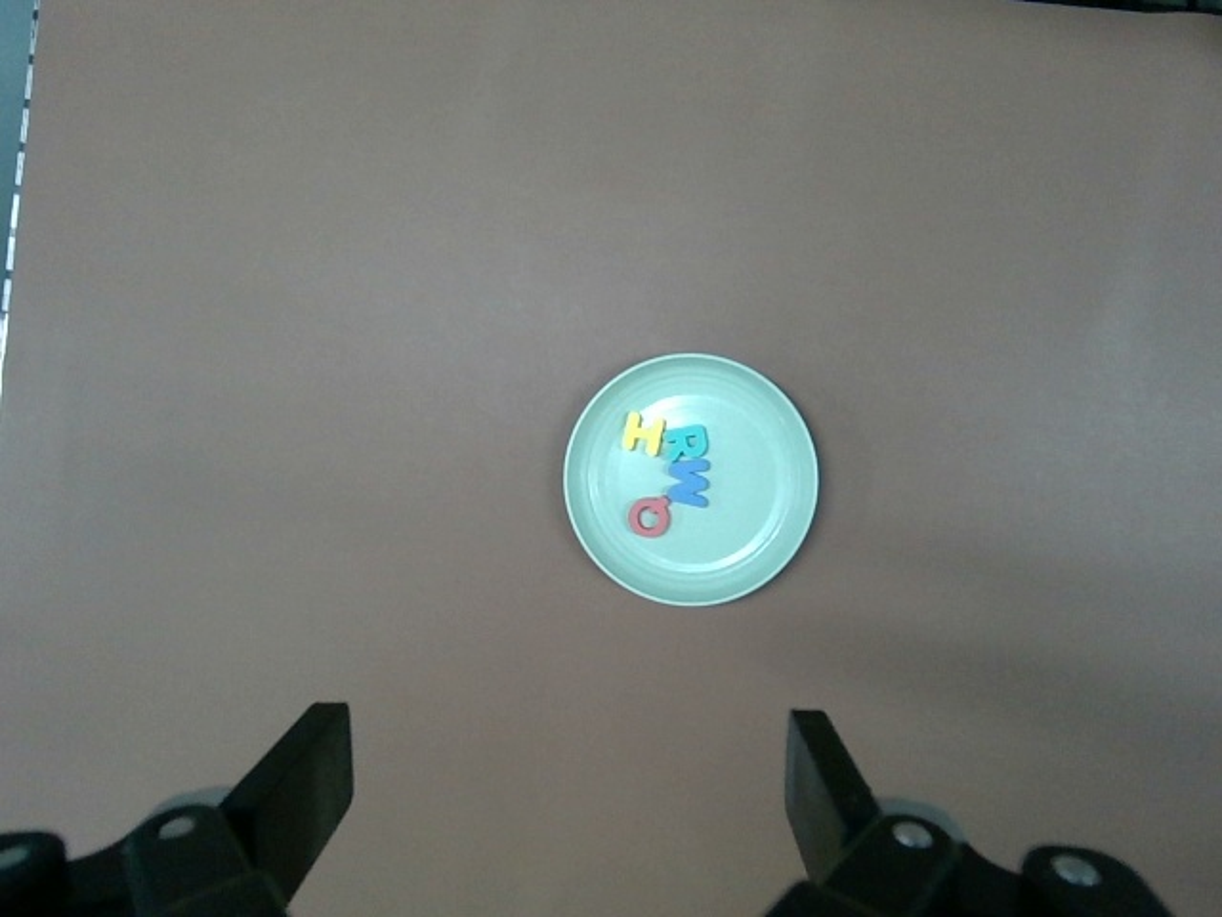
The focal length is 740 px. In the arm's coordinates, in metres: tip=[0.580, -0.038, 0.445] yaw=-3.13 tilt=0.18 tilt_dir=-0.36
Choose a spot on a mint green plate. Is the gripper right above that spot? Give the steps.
Mint green plate: pixel (722, 549)
Where the gripper would land: (695, 527)
Gap right in the picture ≈ 0.022 m
Gap up in the picture ≈ -0.018 m
Picture right, in the arm's axes = (cos(yaw), sin(yaw)) = (cos(-3.13), sin(-3.13)) = (-1.000, -0.012)
Picture up, in the arm's axes = (-sin(yaw), cos(yaw)) = (0.012, -1.000)
Move = gap right × picture right + gap up × picture up = 0.022 × (-1.000, -0.012) + (-0.018) × (0.012, -1.000) = (-0.022, 0.018) m
New position = tip + move = (0.580, -0.038) + (-0.022, 0.018) = (0.558, -0.020) m
Length of the move = √((-0.022)² + 0.018²) = 0.028 m
Lined up (within 0.02 m)? 0.028 ≥ 0.02, so no
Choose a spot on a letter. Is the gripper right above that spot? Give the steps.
Letter: pixel (655, 507)
Where the gripper would land: (695, 527)
Gap right in the picture ≈ -0.032 m
Gap up in the picture ≈ 0.016 m
Picture right, in the arm's axes = (cos(yaw), sin(yaw)) = (cos(-3.13), sin(-3.13)) = (-1.000, -0.012)
Picture up, in the arm's axes = (-sin(yaw), cos(yaw)) = (0.012, -1.000)
Move = gap right × picture right + gap up × picture up = -0.032 × (-1.000, -0.012) + 0.016 × (0.012, -1.000) = (0.032, -0.016) m
New position = tip + move = (0.580, -0.038) + (0.032, -0.016) = (0.612, -0.054) m
Length of the move = √(0.032² + (-0.016)²) = 0.036 m
Lined up (within 0.02 m)? 0.036 ≥ 0.02, so no
